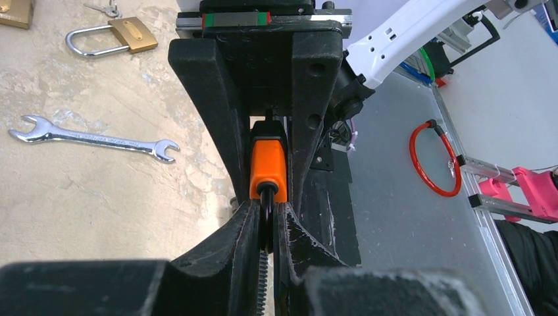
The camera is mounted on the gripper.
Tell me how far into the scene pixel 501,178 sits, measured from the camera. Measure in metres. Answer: 0.82
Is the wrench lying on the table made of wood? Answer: No, the wrench is shiny silver metal.
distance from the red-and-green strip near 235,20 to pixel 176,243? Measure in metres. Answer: 0.29
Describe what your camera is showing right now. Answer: Your black gripper is holding an orange-and-black handled tool over a beige, stone-like surface with a silver wrench and brass padlocks on it, while a white robot arm, a red loop and some pink objects are visible off to the right.
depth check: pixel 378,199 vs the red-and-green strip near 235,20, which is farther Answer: pixel 378,199
